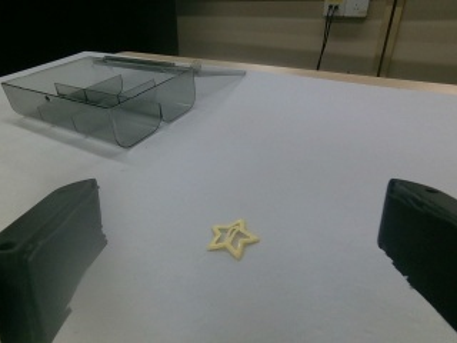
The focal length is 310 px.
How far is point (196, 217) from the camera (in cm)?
20.1
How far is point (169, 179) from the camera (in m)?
0.239
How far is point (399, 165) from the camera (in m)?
0.228
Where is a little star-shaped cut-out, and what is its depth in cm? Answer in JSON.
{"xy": [233, 236], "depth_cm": 18.4}
